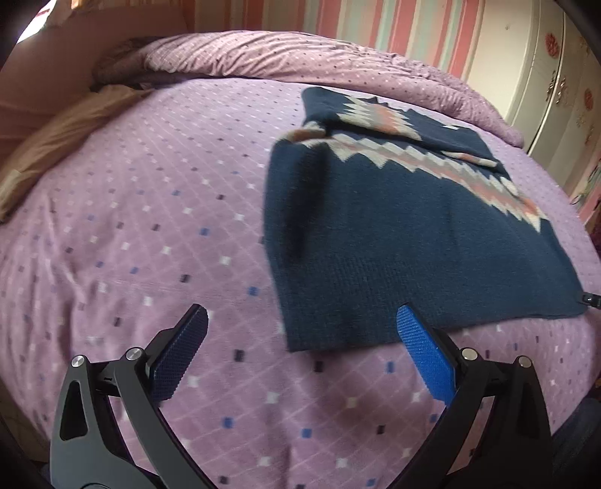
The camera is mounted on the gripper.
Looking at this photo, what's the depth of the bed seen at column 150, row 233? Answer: approximately 19.1 cm
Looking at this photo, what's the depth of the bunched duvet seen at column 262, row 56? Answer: approximately 58.7 cm
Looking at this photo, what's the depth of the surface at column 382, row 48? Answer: approximately 116.1 cm
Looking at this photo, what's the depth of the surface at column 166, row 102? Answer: approximately 48.7 cm
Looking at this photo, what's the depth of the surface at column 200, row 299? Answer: approximately 15.9 cm
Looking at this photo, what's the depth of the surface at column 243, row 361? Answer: approximately 13.8 cm
